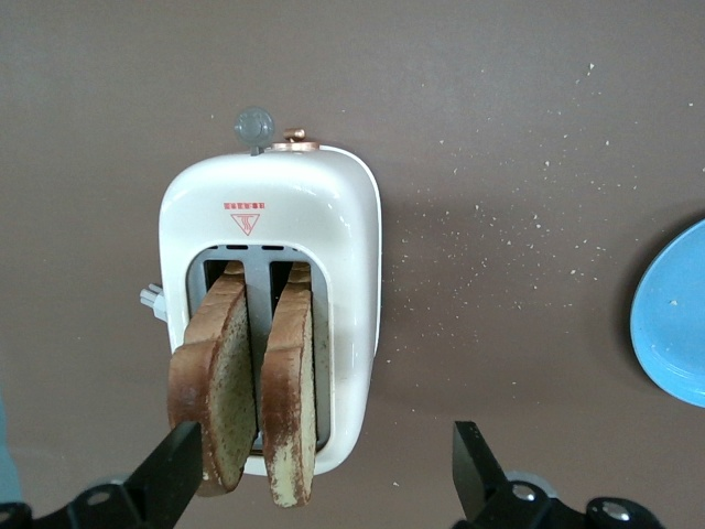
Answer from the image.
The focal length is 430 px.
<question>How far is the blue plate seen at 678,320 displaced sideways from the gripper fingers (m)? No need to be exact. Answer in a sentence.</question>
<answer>The lateral offset of the blue plate seen at 678,320 from the gripper fingertips is 0.31 m to the right.</answer>
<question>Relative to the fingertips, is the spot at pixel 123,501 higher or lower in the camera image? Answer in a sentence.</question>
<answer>The spot at pixel 123,501 is lower in the camera image.</answer>
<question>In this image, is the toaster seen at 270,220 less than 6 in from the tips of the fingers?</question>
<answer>Yep.</answer>
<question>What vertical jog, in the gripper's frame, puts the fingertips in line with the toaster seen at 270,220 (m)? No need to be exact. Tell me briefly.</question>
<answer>Shift 0.08 m up.</answer>
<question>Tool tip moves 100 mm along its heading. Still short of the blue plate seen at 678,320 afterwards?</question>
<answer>Yep.</answer>
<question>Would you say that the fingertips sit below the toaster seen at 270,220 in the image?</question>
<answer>Yep.</answer>
